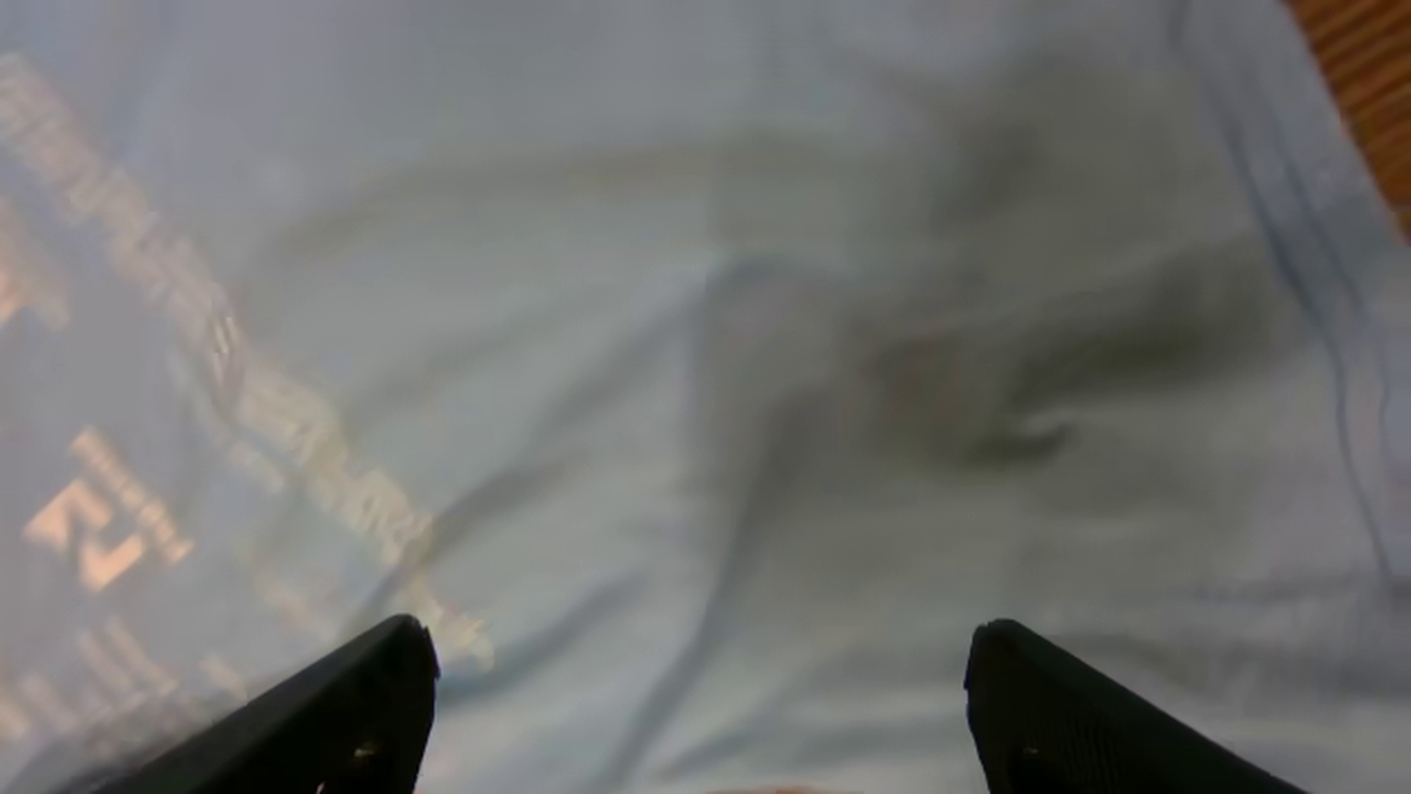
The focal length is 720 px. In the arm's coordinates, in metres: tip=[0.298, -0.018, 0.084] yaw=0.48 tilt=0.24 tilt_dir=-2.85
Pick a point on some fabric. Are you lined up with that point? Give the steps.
Fabric: pixel (708, 342)
Where the gripper would land: (788, 396)
Offset right in the picture ≈ -0.020 m
Offset up in the picture ≈ 0.013 m
Picture right, in the arm's axes = (cos(yaw), sin(yaw)) = (cos(0.48), sin(0.48)) = (0.887, 0.462)
Picture up, in the arm's axes = (-sin(yaw), cos(yaw)) = (-0.462, 0.887)
Move = offset right · picture right + offset up · picture up = -0.020 · (0.887, 0.462) + 0.013 · (-0.462, 0.887) = (-0.024, 0.002) m
New position = tip + move = (0.298, -0.018) + (-0.024, 0.002) = (0.274, -0.016) m
Length of the move = √((-0.024)² + 0.002²) = 0.024 m
Lined up (within 0.02 m)? 0.024 ≥ 0.02, so no
